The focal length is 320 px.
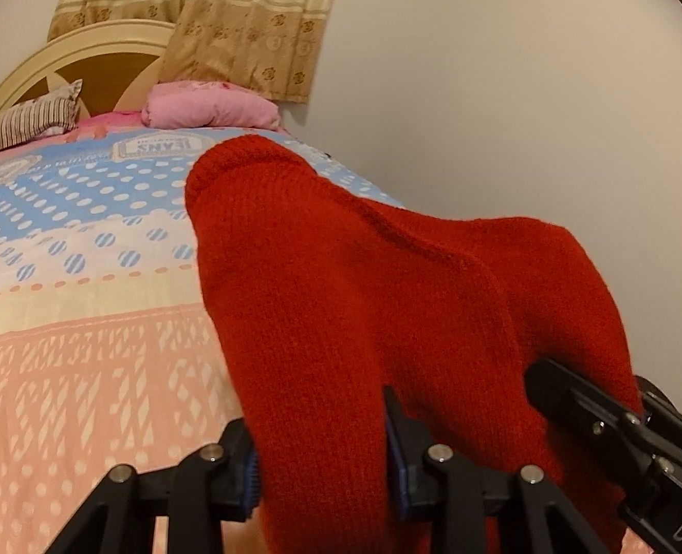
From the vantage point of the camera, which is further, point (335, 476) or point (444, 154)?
point (444, 154)

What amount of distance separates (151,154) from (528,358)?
2.871 feet

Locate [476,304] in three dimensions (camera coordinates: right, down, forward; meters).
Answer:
(0.057, 0.010, 0.127)

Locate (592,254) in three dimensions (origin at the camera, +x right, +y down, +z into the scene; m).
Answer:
(1.057, -0.137, 1.037)

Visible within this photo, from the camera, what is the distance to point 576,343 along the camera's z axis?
0.115 metres

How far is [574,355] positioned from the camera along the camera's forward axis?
114 millimetres

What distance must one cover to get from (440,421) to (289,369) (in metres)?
0.064

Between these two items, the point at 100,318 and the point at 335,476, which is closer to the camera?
the point at 335,476

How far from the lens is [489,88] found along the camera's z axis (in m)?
1.270

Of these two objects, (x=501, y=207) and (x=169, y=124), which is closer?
(x=169, y=124)

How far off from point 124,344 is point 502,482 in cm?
29.3

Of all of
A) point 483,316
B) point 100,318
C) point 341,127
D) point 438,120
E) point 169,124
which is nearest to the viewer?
point 483,316

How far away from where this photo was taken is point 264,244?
11.1 cm

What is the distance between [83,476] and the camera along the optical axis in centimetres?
12.7

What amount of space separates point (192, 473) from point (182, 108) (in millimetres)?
1273

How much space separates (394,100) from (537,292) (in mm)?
1995

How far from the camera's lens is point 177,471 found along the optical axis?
6.0cm

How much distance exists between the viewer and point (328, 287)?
0.109 m

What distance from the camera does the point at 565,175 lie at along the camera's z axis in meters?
1.078

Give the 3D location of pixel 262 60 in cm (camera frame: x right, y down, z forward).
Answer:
(-40.0, -119.8, 140.7)

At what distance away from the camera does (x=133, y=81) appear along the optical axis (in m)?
1.096

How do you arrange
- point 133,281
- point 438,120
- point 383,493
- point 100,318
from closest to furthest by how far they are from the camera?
1. point 383,493
2. point 100,318
3. point 133,281
4. point 438,120
